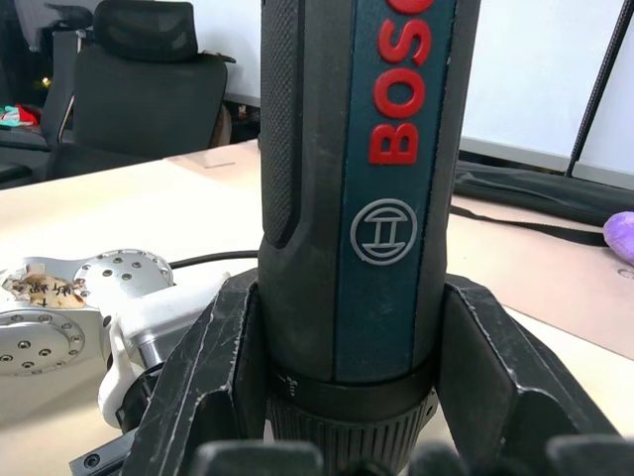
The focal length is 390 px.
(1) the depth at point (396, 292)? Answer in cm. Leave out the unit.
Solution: 6.8
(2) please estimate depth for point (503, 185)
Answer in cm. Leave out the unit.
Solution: 54.8
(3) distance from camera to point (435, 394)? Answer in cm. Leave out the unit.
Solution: 8.5
